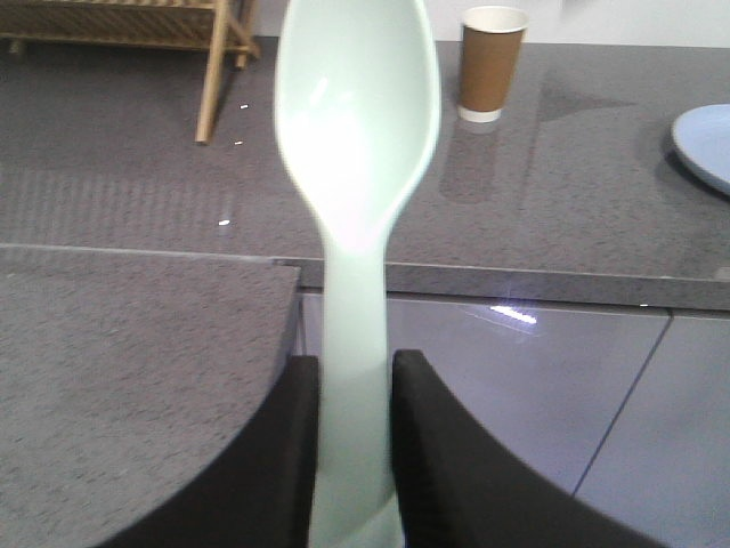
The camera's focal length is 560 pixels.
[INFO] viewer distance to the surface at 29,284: 55.2 cm
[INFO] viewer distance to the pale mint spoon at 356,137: 13.6 cm
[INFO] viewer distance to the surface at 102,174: 69.0 cm
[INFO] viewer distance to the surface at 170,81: 87.6 cm
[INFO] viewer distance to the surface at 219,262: 57.4 cm
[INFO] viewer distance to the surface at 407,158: 13.1 cm
